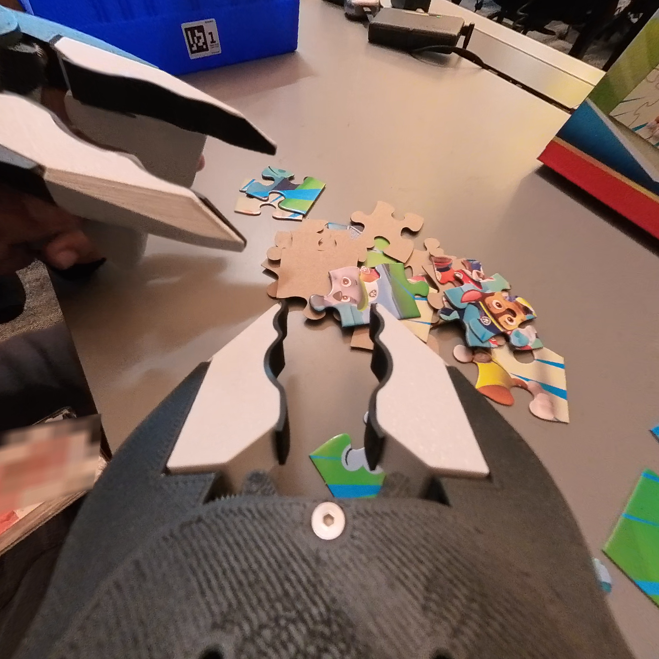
pixel (117, 220) depth value:
10.4 centimetres
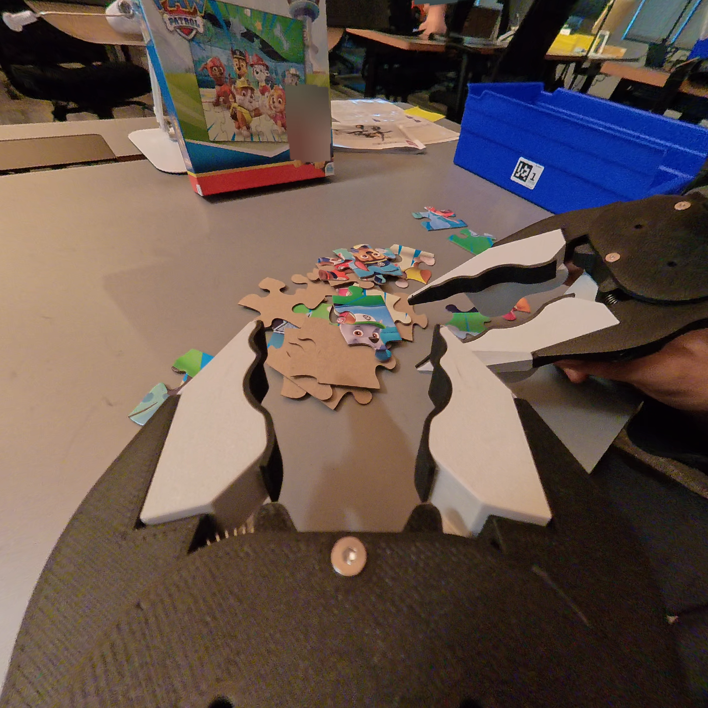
pixel (254, 280) depth value:
27.1 centimetres
